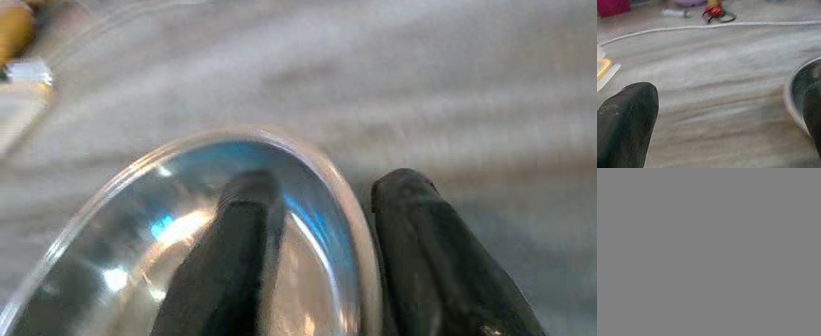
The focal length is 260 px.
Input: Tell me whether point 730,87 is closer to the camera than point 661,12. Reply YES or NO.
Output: YES
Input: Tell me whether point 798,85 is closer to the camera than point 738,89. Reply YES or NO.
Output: YES
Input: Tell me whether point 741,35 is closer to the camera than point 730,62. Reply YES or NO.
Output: NO
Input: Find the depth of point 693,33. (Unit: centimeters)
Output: 42.0 cm
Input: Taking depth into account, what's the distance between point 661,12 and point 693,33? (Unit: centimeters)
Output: 16.3 cm
